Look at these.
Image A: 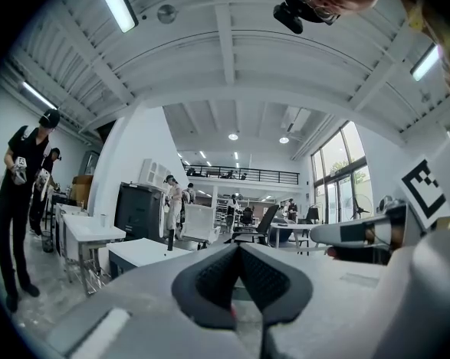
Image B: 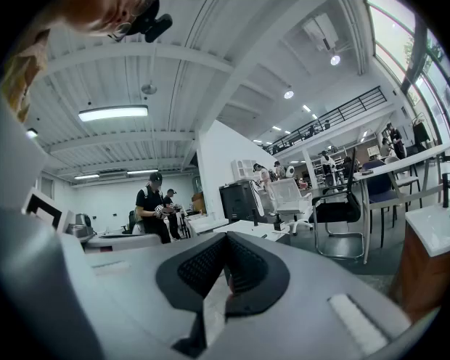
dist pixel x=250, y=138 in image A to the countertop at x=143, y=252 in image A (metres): 6.76
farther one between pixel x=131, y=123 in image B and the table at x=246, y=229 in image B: pixel x=131, y=123 in image B
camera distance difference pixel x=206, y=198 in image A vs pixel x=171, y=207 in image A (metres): 4.76
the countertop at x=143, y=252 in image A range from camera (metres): 0.66
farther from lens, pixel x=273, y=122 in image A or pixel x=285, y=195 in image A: pixel x=285, y=195 in image A
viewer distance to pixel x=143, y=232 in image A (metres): 1.30
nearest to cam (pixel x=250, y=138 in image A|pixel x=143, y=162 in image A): pixel x=143, y=162 in image A
